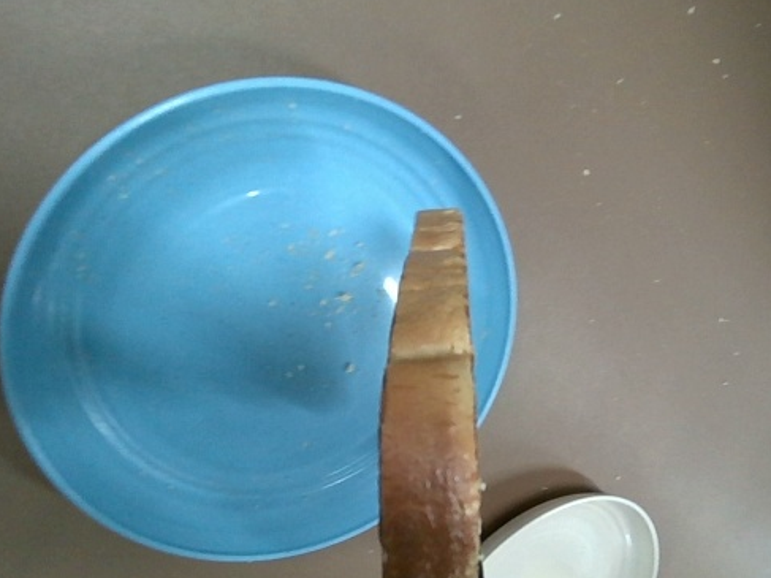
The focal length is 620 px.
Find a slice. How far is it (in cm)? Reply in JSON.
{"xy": [431, 486], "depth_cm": 11.1}
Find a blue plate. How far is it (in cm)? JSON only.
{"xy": [198, 301], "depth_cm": 23.6}
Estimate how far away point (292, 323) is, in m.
0.259
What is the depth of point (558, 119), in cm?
30.6
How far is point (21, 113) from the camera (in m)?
0.194
